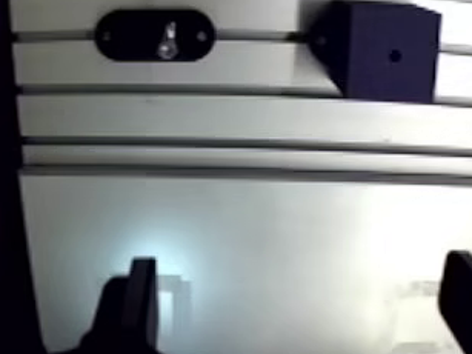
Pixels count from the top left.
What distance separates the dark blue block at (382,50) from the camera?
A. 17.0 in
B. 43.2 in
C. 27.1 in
A
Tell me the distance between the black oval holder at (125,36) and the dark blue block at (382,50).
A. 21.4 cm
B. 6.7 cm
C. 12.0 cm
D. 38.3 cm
A
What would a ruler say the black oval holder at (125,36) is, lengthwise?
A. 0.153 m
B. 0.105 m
B
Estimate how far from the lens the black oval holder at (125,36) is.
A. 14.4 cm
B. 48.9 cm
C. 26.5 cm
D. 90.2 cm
B
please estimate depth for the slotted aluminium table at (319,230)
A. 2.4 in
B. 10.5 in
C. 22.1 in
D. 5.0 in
C
